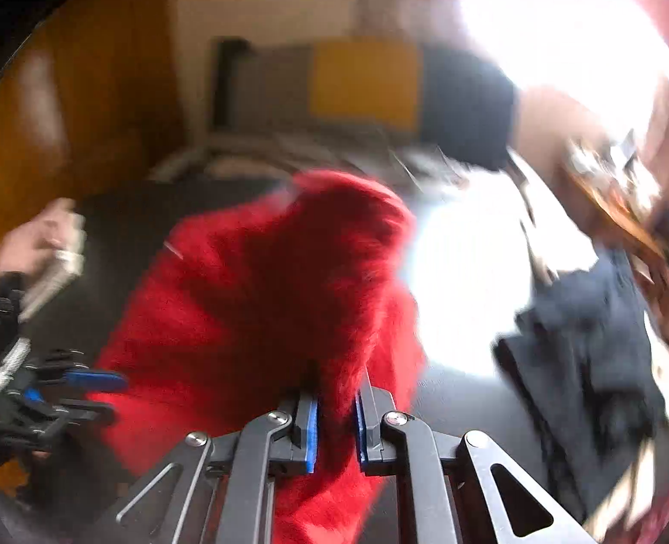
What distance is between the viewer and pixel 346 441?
8.4cm

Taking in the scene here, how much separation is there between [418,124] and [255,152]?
0.57 meters

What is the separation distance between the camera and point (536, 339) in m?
0.21

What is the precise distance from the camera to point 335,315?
4.35 inches

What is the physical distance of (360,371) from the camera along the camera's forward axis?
99 mm

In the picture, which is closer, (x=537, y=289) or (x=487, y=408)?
(x=487, y=408)

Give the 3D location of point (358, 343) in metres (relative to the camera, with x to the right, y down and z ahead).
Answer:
(0.010, 0.028, 0.103)

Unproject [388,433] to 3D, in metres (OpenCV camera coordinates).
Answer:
(0.016, 0.047, 0.067)

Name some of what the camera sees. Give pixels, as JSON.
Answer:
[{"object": "sweater", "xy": [248, 304]}, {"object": "dark navy garment", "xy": [591, 338]}]

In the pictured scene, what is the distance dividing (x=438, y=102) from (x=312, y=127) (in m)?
0.46

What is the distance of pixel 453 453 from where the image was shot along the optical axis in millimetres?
58

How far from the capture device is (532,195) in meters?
0.40

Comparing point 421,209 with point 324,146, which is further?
point 324,146

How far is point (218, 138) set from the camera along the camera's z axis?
2.777ft

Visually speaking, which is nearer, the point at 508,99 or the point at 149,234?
the point at 149,234

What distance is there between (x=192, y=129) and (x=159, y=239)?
4.508 ft

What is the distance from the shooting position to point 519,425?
15.2 centimetres

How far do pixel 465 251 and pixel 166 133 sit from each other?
5.030ft
